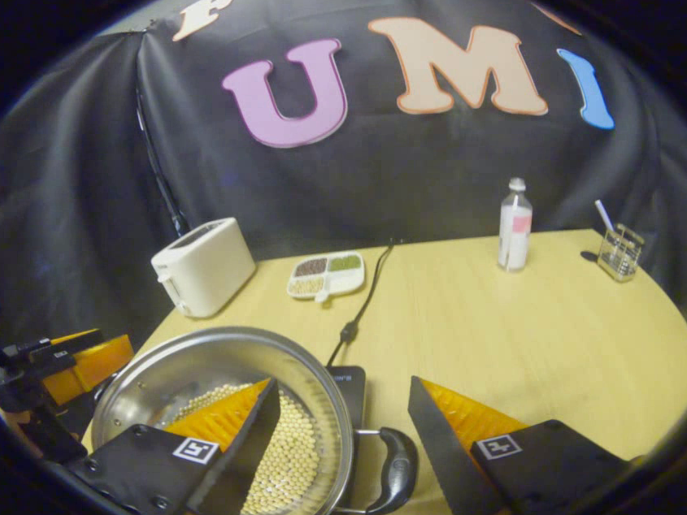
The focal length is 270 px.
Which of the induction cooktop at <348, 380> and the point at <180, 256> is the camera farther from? The point at <180, 256> is further away.
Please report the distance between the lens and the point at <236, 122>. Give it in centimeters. Roughly 52.4 cm.
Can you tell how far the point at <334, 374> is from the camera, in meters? It's about 0.258 m away.
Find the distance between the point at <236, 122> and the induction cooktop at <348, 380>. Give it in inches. Somewhere around 25.5 in.
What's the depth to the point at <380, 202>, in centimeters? 60.8 cm.
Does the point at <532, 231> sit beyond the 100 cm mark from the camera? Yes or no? No.
